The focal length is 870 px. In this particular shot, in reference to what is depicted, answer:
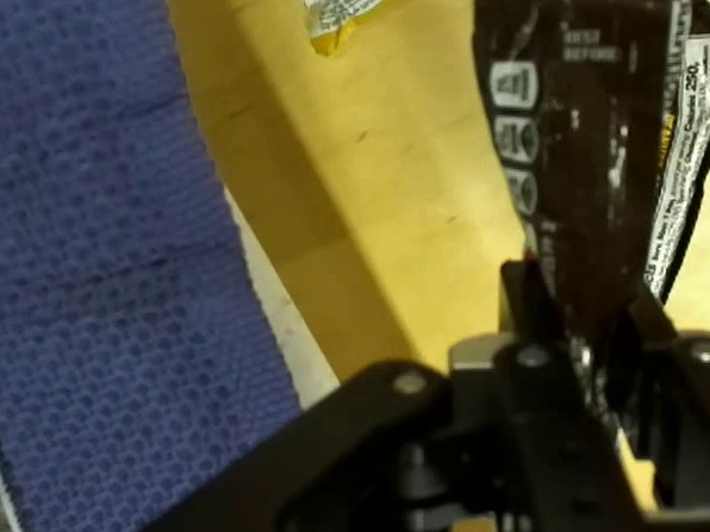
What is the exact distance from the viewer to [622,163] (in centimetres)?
13.0

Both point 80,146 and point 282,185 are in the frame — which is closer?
point 80,146

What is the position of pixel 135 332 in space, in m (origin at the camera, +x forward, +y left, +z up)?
(0.205, 0.050, -0.015)

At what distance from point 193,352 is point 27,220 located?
4.8cm

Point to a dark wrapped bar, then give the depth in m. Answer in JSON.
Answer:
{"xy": [591, 94], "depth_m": 0.125}

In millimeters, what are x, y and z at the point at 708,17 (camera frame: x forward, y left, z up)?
(271, -114, 81)

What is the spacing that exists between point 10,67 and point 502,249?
21.0 centimetres

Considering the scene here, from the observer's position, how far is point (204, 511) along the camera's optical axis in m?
0.10

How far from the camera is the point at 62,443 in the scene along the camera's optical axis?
0.757 ft

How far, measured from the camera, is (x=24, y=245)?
0.679 ft

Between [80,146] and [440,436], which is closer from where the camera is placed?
[440,436]

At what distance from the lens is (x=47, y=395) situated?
0.22 m

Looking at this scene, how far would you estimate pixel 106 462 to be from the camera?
229 mm

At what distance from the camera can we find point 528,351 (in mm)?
124

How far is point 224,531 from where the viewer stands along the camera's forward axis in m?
0.10

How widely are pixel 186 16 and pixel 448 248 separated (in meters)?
0.14

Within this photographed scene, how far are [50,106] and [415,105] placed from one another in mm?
171
